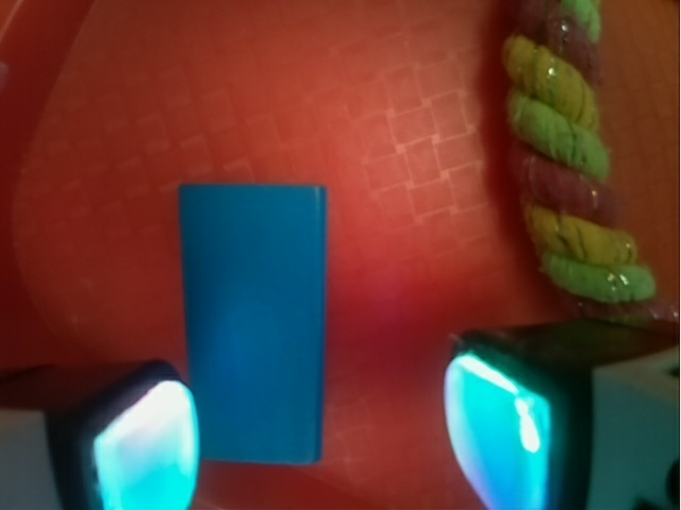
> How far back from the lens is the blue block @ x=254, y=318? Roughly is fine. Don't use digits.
seven centimetres
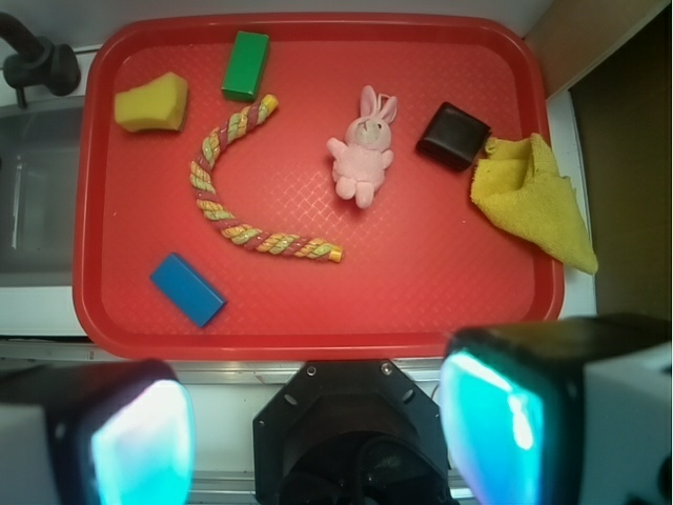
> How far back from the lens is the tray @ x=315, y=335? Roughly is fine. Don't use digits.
twenty-nine centimetres
